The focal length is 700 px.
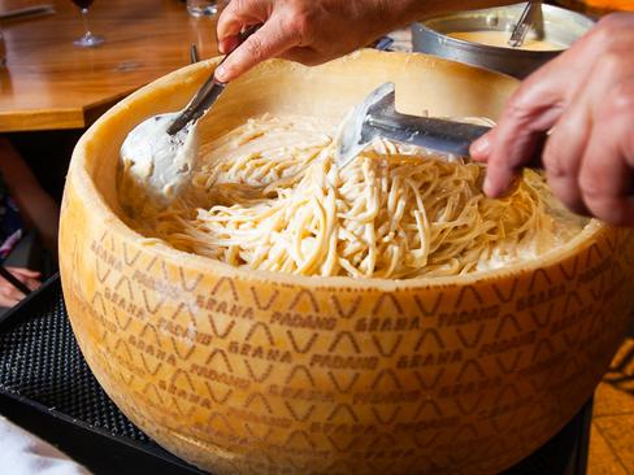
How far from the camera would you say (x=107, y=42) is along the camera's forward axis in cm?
226

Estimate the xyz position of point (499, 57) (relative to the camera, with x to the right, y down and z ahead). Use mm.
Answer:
(342, -337, 1324)

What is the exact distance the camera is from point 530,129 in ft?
1.84

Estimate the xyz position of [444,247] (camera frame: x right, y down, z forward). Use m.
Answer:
(0.14, 0.01, 0.79)

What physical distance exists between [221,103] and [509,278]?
0.62 m

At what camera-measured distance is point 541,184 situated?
3.00ft

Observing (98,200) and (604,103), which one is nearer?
(604,103)

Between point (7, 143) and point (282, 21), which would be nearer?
point (282, 21)

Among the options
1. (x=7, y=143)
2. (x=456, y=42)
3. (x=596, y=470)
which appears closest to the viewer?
(x=456, y=42)

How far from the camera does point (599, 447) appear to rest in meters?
1.74

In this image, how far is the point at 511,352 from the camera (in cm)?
61

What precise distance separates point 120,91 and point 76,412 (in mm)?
1257

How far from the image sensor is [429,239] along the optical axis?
765mm

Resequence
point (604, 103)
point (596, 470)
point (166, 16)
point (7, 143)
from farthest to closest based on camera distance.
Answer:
1. point (166, 16)
2. point (7, 143)
3. point (596, 470)
4. point (604, 103)

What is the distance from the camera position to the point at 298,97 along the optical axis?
111 cm

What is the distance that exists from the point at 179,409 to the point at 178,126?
1.28 ft

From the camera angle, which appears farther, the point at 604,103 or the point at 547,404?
the point at 547,404

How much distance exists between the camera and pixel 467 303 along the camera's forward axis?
581 millimetres

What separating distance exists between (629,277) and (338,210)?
12.0 inches

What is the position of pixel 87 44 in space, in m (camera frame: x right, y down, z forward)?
(-0.74, -0.62, 2.22)

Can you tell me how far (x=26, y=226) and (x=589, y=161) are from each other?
1823 mm

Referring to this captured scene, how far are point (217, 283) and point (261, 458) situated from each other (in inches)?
7.2

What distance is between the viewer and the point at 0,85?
190cm
